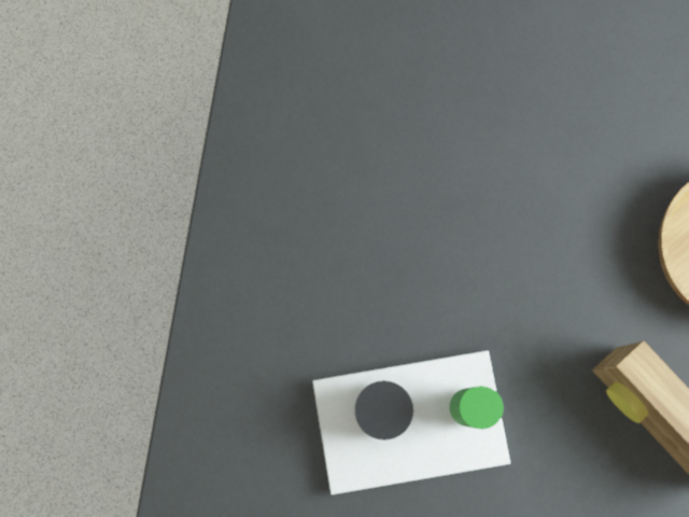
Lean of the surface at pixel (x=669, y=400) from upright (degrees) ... 90°
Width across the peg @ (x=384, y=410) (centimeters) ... 3.3 cm
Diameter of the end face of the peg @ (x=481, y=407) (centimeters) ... 2.3 cm
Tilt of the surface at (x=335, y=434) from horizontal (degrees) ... 0°
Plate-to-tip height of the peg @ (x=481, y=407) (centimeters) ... 5.3 cm
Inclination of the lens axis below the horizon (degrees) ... 81°
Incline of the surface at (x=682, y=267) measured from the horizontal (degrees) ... 0°
